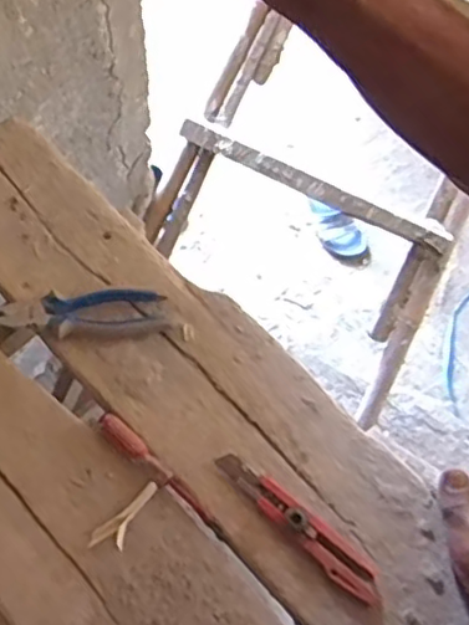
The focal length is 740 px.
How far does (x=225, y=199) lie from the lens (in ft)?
6.948

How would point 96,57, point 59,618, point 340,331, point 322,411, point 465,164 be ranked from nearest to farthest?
point 465,164
point 59,618
point 322,411
point 96,57
point 340,331

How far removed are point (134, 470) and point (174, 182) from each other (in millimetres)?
1227

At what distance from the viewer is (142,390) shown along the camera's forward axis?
75.1 cm

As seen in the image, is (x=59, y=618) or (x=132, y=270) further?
(x=132, y=270)

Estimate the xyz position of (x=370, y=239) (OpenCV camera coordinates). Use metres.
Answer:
(0.360, -0.209, 2.050)

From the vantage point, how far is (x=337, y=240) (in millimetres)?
2065

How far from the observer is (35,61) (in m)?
1.032

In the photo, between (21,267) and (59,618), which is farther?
(21,267)

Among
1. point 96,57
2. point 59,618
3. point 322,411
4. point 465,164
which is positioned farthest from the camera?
point 96,57

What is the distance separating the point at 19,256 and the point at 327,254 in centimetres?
136.4

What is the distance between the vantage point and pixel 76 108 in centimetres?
124.3

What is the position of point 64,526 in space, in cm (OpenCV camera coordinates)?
(-16.0, 19.4, 69.7)

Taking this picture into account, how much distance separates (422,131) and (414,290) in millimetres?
1393

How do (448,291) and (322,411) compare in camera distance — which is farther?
(448,291)

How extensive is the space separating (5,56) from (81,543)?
25.31 inches

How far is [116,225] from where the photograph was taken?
0.821 metres

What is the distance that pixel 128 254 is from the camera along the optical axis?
0.807 m

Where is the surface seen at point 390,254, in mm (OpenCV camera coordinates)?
(409, -167, 2039)

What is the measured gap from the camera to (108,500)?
706mm

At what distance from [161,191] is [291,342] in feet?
1.755

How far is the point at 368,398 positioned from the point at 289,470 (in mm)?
1199

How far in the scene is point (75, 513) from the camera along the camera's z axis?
0.702m
